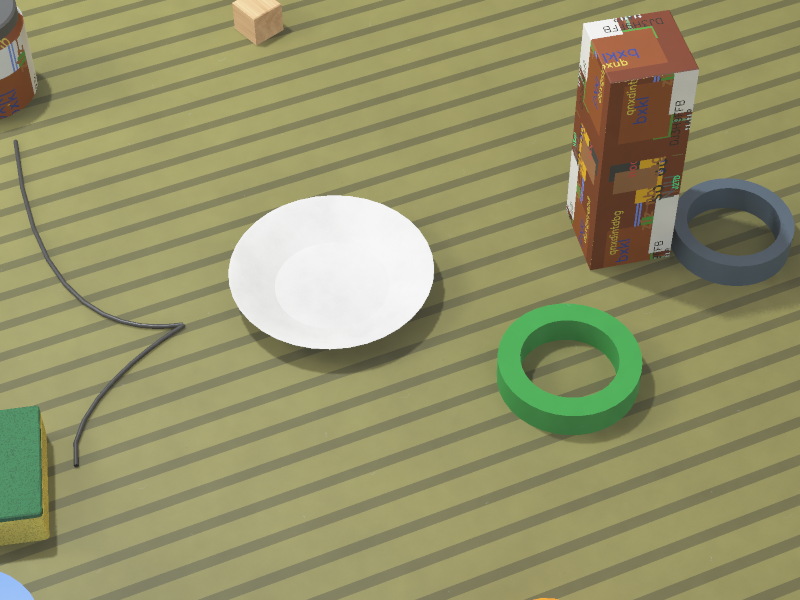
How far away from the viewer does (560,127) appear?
1.541 meters

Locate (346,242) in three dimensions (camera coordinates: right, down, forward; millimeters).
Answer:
(-44, -48, 1448)

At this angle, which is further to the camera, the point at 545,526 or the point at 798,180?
the point at 798,180

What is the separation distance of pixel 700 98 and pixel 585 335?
0.307 m

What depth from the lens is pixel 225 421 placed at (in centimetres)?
133.5

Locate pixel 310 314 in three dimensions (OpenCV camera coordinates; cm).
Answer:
(-7.1, 1.2, 139.8)

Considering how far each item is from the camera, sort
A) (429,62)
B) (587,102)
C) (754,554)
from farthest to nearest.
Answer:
(429,62) → (587,102) → (754,554)

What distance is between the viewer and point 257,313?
1.381 m

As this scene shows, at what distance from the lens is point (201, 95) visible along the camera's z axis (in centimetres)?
157.2

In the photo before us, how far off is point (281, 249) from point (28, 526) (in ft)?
1.064

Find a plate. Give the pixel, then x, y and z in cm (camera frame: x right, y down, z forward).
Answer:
(331, 272), at (-5.6, -2.2, 142.7)

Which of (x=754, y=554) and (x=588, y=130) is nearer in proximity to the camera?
(x=754, y=554)

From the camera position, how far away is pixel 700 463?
1.305 m

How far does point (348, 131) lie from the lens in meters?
1.540

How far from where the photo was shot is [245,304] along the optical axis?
138.4 centimetres

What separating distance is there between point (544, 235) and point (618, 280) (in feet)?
0.250

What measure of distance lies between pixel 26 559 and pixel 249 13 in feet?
1.892

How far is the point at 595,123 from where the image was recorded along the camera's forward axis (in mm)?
1335
